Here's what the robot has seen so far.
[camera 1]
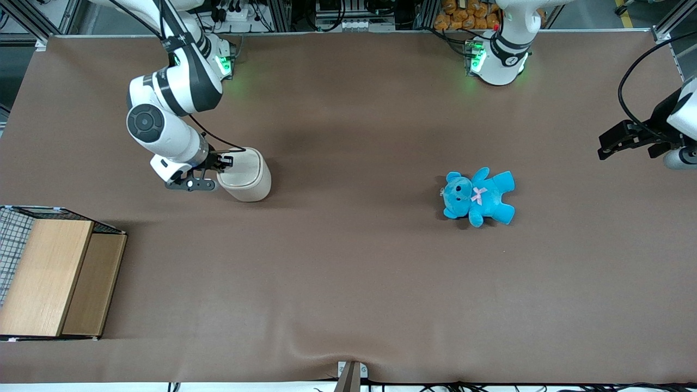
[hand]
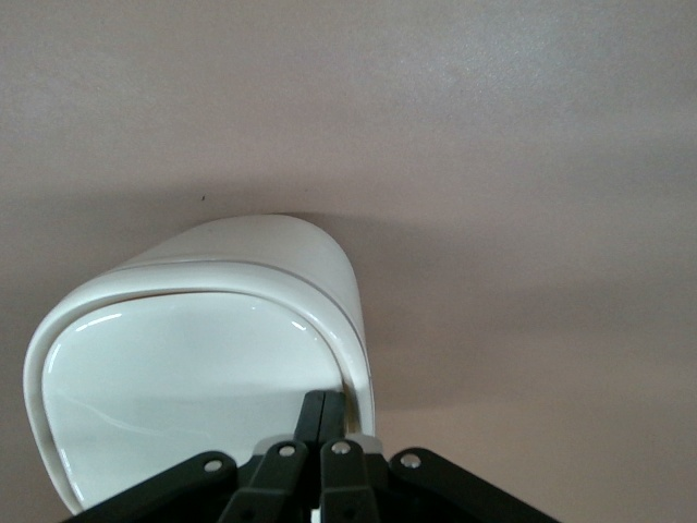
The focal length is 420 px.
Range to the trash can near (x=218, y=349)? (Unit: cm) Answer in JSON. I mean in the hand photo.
{"value_cm": 15.3}
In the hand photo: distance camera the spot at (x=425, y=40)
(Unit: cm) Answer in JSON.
{"value_cm": 22.9}
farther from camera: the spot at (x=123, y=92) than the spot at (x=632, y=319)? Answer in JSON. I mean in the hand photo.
{"value": false}
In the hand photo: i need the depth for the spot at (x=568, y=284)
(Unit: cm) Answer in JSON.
{"value_cm": 27.2}
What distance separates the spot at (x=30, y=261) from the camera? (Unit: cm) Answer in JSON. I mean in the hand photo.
{"value_cm": 26.7}
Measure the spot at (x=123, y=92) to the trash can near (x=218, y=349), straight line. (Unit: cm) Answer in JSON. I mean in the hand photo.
{"value_cm": 17.3}
